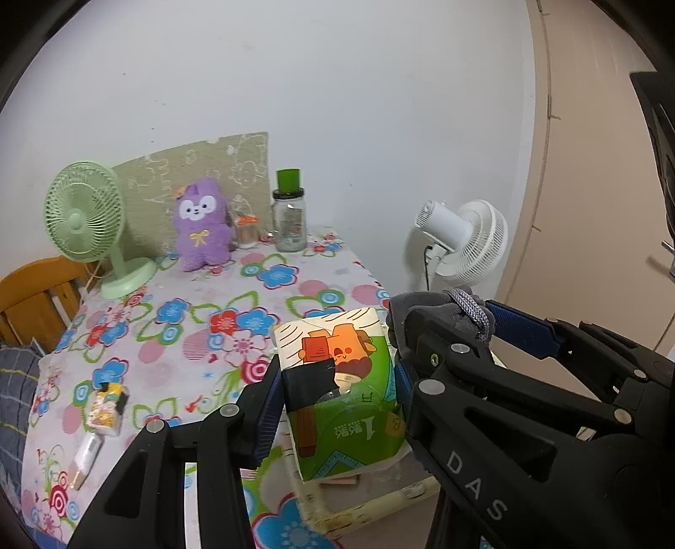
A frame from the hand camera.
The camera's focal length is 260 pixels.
Guess how far the spot at (x=536, y=256) is from the lens. [inches] Format: JSON
=> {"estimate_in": 35.5}
How far off is the spot at (x=361, y=362) from whoever took this picture? [inches] Format: JSON
=> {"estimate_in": 4.2}
depth from camera for the spot at (x=527, y=199)
[inches] Format: JSON
=> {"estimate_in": 34.3}
Tell me the distance from the camera to the spot at (x=276, y=131). [inches] Format: JSON
=> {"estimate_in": 21.7}
Which of these two is further from the camera: the spot at (x=257, y=336), the spot at (x=503, y=457)? Format: JSON
=> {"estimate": "spot at (x=257, y=336)"}
Measure the spot at (x=503, y=457) to the spot at (x=297, y=361), straight line. [inches] Format: JSON
=> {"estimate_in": 3.3}
camera to the spot at (x=297, y=361) distance pls
[inches] Format: JSON
=> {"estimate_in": 4.1}
How long would a straight line from the spot at (x=276, y=131) to the spot at (x=527, y=199) be? [inches] Format: JSON
=> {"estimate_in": 41.0}
